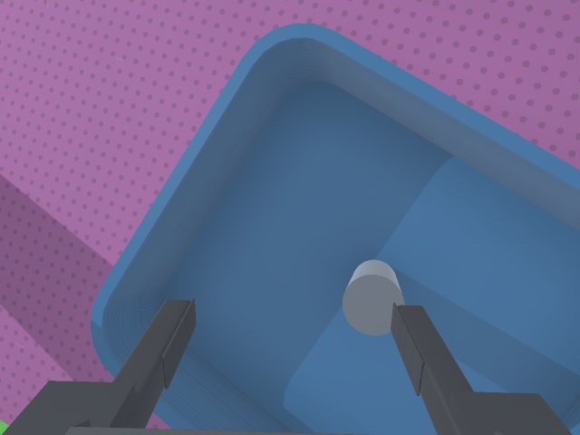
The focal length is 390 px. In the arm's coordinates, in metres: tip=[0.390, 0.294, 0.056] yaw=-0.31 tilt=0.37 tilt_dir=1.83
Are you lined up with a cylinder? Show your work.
Cylinder: at (372, 297)
Where the gripper would land: (328, 275)
Gap right in the picture: about 0.026 m
Gap up in the picture: about 0.001 m
Picture right, in the arm's axes = (cos(yaw), sin(yaw)) = (cos(-0.31), sin(-0.31)) = (0.952, -0.305)
Picture up, in the arm's axes = (-sin(yaw), cos(yaw)) = (0.305, 0.952)
Move = gap right * picture right + gap up * picture up = 0.026 * (0.952, -0.305) + 0.001 * (0.305, 0.952) = (0.025, -0.007) m
Target = tip + move = (0.390, 0.294) + (0.025, -0.007) = (0.415, 0.287) m
Distance to move = sqrt(0.025^2 + (-0.007)^2) = 0.026 m
Lined up (within 0.02 m)? 0.026 >= 0.02, so no
